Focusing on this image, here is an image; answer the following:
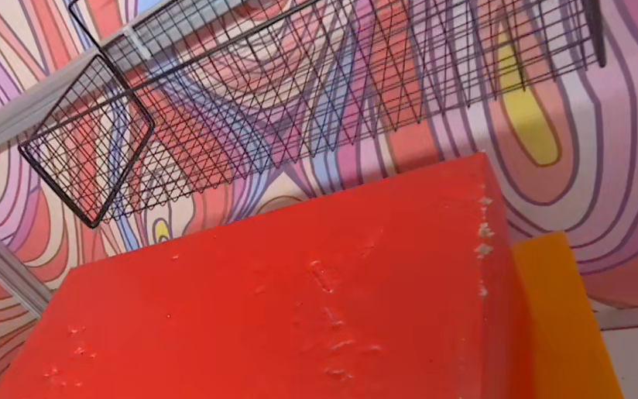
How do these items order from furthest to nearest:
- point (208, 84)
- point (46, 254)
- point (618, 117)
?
point (46, 254)
point (208, 84)
point (618, 117)

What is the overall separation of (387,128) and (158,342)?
31.7cm

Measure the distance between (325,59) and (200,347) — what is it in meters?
0.307

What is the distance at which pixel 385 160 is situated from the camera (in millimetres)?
560

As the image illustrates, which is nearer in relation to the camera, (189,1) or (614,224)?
(189,1)

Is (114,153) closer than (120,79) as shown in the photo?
No

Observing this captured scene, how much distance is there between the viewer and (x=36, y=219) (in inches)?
28.50

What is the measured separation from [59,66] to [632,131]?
561 millimetres

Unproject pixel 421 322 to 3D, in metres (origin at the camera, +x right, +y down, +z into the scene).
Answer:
(0.042, 0.051, 0.235)

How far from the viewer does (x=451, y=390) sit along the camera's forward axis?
8.10 inches

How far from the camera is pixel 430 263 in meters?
0.260

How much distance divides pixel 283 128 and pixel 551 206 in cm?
26.8

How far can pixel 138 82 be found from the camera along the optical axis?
21.65 inches

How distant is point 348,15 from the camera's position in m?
0.484

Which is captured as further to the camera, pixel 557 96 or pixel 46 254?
pixel 46 254

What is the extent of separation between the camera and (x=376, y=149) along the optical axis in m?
0.554

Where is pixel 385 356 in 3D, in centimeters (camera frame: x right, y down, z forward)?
(2.7, 6.4, 22.9)

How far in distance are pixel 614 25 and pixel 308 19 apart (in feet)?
0.756

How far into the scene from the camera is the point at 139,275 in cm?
37.6

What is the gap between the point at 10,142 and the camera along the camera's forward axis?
0.647 m

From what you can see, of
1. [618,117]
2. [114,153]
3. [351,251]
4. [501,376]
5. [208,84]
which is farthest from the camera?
[114,153]

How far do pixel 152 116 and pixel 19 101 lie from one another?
0.174m

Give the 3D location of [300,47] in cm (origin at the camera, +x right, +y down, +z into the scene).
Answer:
(-2.3, -12.9, 50.8)
